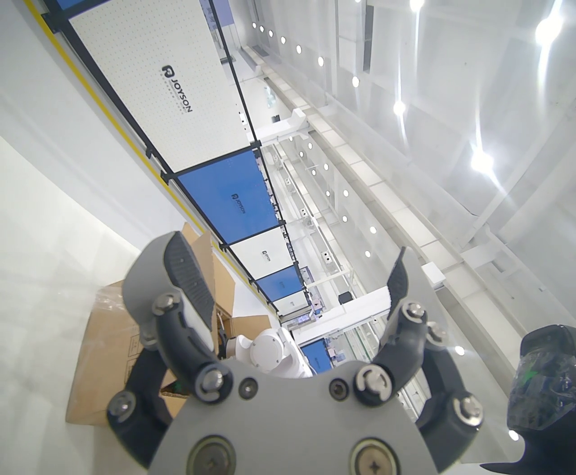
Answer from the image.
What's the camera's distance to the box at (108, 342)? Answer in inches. 14.1
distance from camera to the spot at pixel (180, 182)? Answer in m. 2.562
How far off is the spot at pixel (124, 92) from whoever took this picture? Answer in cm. 177.1
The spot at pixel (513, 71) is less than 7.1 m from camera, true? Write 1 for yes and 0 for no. 1
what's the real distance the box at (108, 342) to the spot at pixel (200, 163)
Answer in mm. 2472
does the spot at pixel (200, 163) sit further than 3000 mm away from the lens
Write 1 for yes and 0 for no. 0
